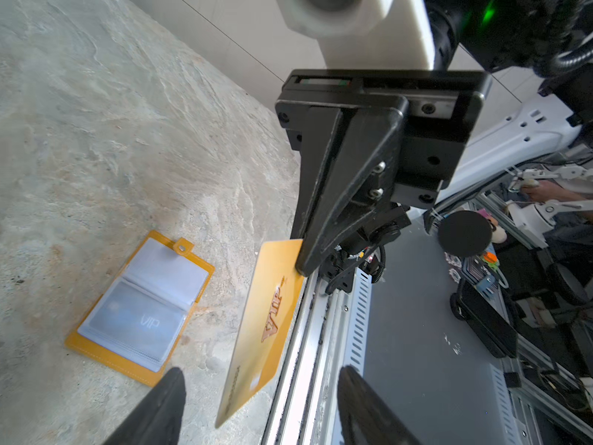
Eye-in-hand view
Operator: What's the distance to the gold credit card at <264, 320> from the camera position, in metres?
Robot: 0.117 m.
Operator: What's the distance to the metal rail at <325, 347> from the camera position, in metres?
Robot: 0.397 m.
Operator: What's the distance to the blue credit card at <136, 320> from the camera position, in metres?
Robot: 0.264 m.
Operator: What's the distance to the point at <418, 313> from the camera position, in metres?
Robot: 0.569 m.
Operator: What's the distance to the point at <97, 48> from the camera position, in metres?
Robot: 0.447 m.
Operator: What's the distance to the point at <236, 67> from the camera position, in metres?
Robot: 0.678 m.
